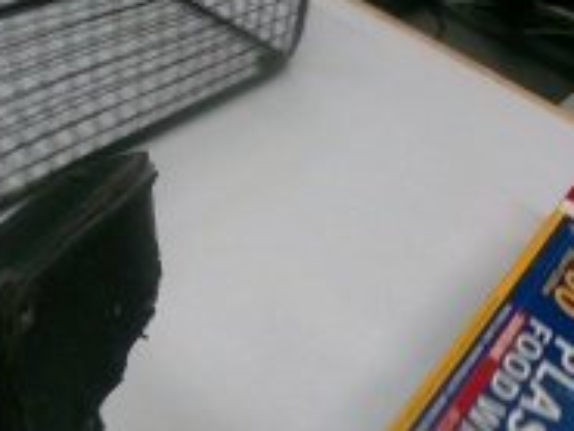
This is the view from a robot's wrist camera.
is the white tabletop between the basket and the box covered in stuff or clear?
it's clear, with nothing lying on that part of the white surface.
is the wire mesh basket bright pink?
no, it's black or dark grey.
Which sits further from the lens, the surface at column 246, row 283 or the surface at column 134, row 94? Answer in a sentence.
Given the surface at column 134, row 94 and the surface at column 246, row 283, the farther one from the lens is the surface at column 134, row 94.
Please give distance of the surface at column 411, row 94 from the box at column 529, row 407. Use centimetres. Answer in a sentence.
Between the surface at column 411, row 94 and the box at column 529, row 407, the distance is 27.3 centimeters.
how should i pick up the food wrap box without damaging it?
grip it gently by its sides so you don't crush it.
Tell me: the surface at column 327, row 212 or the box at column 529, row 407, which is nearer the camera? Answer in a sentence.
Checking the surface at column 327, row 212 against the box at column 529, row 407, the one with less depth is the box at column 529, row 407.
